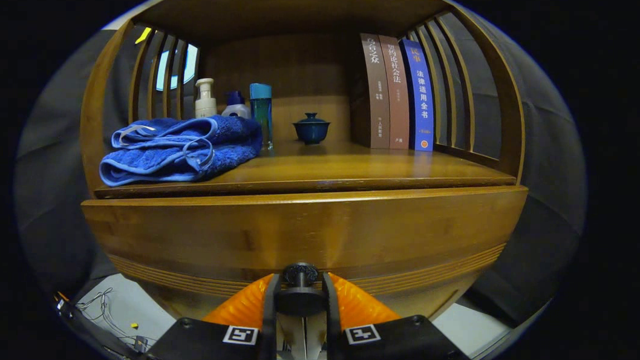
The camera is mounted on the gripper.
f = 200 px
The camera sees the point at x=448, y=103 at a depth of 0.279 metres.
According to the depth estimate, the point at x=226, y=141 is 0.194 metres from the camera.
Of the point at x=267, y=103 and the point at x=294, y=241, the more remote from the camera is the point at x=267, y=103.
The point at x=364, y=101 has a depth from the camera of 0.334 metres.
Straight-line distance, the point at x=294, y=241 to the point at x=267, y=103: 0.298 metres.
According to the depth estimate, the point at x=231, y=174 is 0.163 metres from the camera.
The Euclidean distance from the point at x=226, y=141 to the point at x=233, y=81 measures 0.360 metres.
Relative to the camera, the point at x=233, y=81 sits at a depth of 0.421 metres.
